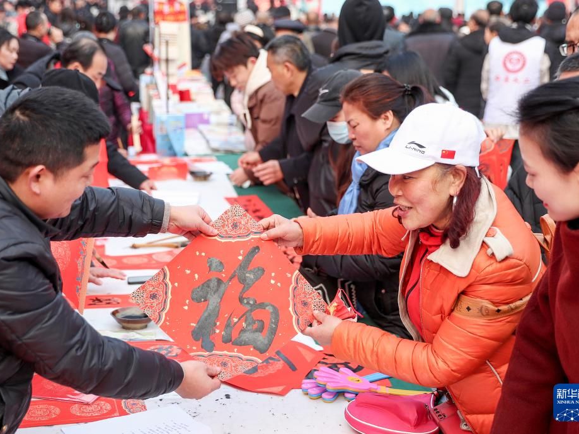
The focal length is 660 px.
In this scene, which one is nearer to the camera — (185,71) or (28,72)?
(28,72)

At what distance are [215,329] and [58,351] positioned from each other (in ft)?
1.80

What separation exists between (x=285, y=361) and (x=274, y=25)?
5.15 m

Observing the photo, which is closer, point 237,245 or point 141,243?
point 237,245

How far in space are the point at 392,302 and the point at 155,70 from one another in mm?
4954

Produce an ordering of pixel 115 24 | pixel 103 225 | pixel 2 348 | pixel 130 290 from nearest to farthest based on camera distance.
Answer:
1. pixel 2 348
2. pixel 103 225
3. pixel 130 290
4. pixel 115 24

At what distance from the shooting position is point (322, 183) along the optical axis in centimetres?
322

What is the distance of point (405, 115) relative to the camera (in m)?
2.33

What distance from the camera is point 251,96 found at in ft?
14.6

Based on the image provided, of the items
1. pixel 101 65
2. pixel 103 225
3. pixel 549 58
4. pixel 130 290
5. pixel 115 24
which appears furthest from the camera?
pixel 115 24

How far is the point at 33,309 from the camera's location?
1.22 metres

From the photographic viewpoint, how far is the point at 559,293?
3.87ft

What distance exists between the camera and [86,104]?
130 centimetres

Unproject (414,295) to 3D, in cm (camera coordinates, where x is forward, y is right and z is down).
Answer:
(168, 32, 20)

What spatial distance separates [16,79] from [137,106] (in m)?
4.66

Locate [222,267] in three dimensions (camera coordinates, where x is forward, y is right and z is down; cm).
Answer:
(182, -18, 14)

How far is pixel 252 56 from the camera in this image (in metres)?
4.49

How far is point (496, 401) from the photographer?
1550 millimetres

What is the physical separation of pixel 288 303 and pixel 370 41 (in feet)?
8.71

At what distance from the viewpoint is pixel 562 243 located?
45.1 inches

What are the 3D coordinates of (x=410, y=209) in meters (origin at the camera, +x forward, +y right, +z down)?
(1.61, 0.29, -0.02)

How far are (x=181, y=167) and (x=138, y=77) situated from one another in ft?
18.1
